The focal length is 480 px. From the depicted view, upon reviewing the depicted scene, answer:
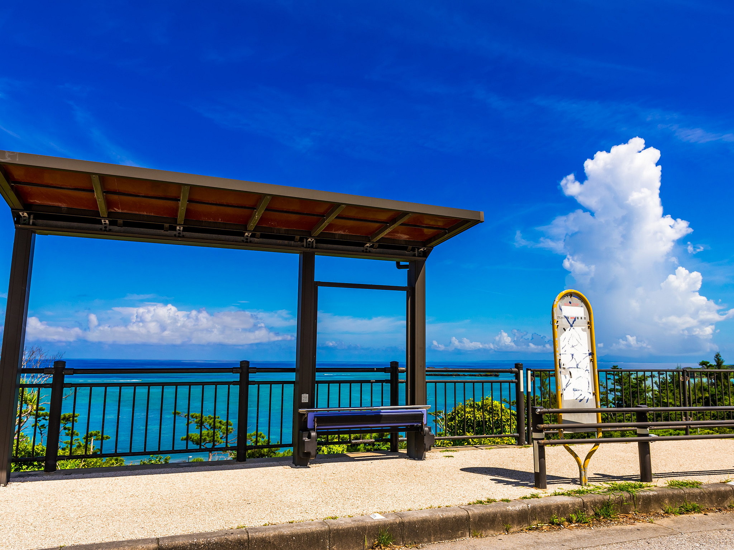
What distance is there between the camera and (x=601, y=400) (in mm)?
7895

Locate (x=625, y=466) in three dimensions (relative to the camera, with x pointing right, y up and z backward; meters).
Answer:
(3.47, -2.57, -6.39)

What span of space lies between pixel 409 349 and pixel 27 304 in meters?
4.77

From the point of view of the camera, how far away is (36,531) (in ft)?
12.2

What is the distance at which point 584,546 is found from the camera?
388cm

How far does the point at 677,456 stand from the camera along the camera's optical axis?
713 cm

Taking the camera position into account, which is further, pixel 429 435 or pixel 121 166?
pixel 429 435

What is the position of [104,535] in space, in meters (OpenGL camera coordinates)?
(-1.98, -1.96, -3.59)

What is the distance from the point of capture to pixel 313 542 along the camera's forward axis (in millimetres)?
3666

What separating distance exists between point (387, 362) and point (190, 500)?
3501mm

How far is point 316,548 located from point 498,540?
5.11 feet

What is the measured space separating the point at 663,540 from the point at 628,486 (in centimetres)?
107

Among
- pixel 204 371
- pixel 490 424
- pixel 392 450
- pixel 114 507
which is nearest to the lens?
pixel 114 507

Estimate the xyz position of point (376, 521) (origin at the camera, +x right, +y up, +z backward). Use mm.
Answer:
(74, -2001, -3871)

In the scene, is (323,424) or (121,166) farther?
(323,424)

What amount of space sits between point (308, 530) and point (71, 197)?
4.23 metres

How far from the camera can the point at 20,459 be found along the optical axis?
558 cm

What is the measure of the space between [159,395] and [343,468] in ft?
205

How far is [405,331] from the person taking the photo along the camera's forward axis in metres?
6.97

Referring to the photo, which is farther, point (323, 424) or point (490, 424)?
point (490, 424)

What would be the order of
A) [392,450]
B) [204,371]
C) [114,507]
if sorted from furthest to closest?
[392,450] > [204,371] > [114,507]

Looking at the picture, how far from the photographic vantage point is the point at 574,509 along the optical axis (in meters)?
4.53

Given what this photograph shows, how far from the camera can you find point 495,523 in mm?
4223
